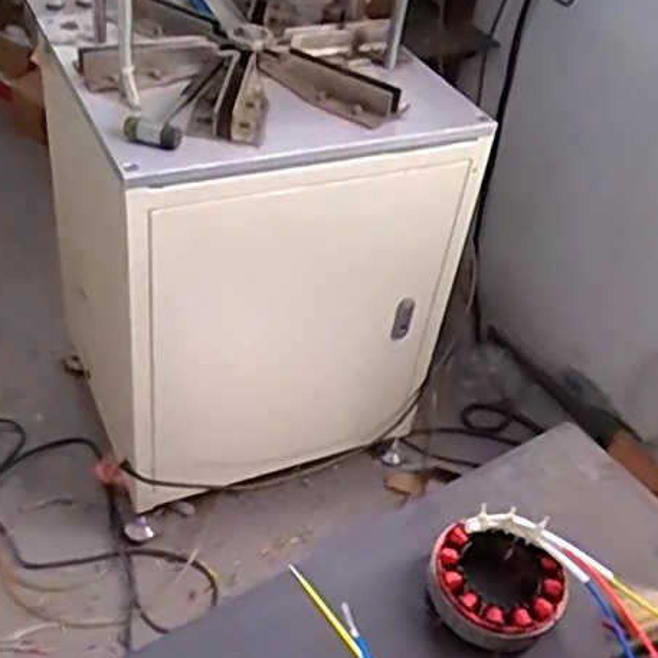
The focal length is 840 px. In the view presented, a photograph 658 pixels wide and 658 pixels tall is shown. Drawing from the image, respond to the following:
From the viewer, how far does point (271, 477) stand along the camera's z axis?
4.977ft

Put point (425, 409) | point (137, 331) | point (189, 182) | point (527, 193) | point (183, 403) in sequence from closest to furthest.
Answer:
point (189, 182) → point (137, 331) → point (183, 403) → point (425, 409) → point (527, 193)

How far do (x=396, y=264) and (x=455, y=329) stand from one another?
0.50 m

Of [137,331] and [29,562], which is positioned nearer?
[137,331]

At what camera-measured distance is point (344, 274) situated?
4.244ft

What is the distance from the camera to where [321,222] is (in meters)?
1.21

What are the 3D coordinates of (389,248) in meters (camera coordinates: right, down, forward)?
(0.091, -0.123, 1.285)

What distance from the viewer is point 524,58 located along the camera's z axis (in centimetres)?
170.9

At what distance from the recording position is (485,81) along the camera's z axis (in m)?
1.70

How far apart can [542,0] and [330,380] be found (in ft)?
2.77

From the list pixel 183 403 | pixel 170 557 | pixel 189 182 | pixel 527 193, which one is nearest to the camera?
pixel 189 182

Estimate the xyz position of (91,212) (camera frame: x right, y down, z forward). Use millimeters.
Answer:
(-398, -196, 1389)

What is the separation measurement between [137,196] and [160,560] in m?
0.72

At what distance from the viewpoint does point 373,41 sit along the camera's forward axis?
1.30 m

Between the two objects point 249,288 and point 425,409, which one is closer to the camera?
point 249,288

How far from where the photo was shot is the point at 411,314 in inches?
54.54

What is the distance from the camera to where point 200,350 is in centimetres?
126.4

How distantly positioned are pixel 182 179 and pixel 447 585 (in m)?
0.64

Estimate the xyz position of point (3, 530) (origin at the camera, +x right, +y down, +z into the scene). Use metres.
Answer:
(-0.577, 0.357, 1.459)

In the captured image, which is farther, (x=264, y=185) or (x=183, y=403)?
(x=183, y=403)

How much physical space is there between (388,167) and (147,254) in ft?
1.17

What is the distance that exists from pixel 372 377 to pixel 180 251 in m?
0.47

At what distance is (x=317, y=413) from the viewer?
1447 mm
